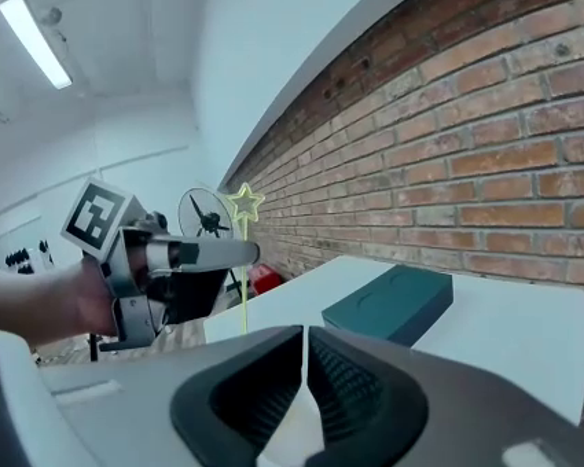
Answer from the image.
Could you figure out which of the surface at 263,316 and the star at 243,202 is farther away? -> The surface at 263,316
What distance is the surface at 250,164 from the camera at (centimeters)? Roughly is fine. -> 157 cm
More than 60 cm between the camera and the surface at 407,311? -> No
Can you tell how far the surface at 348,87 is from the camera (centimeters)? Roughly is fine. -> 55 cm
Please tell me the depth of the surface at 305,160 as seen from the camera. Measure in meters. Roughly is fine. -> 0.90 m
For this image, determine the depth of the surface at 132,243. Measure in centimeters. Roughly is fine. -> 16 cm
